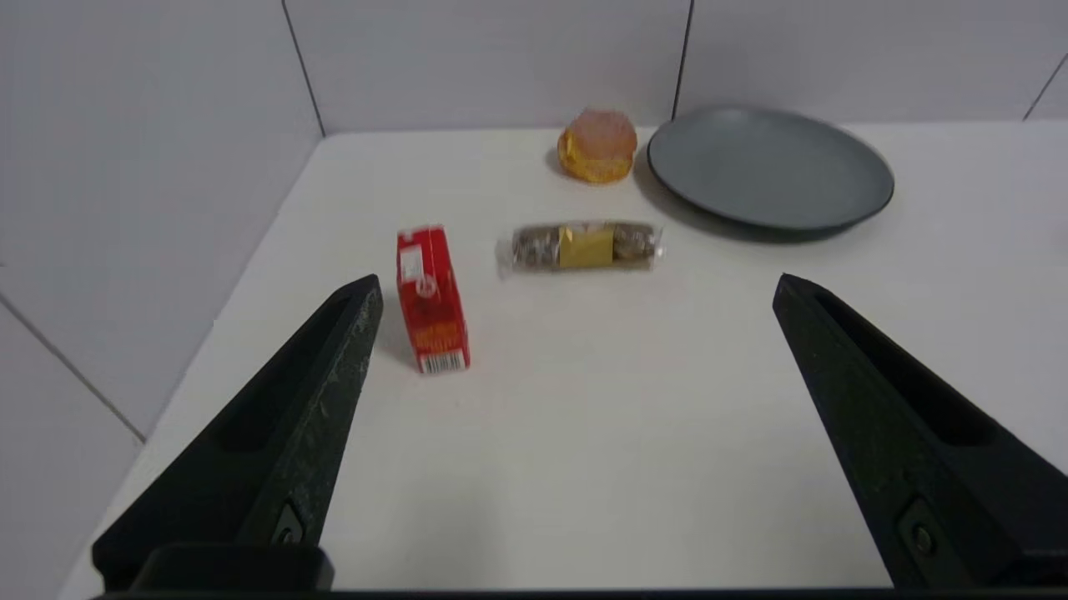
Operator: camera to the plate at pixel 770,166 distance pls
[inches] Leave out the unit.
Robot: 21.0
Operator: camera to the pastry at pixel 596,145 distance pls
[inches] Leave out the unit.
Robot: 19.7
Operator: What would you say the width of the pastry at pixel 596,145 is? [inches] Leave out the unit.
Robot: 3.0
